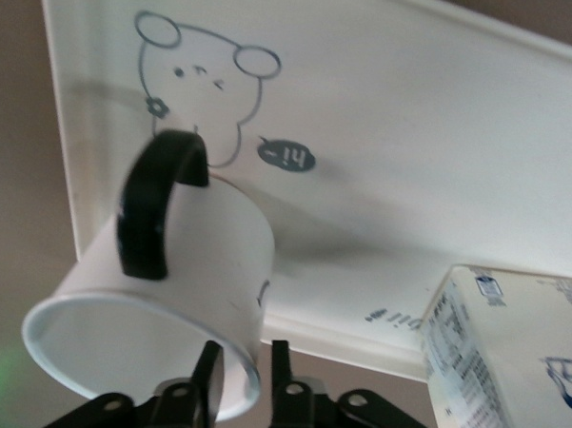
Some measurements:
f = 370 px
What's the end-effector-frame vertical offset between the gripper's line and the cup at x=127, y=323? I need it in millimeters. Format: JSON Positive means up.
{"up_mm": 7}
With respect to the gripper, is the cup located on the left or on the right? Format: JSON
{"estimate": "left"}
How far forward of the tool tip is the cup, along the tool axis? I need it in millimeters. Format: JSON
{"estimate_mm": 28}
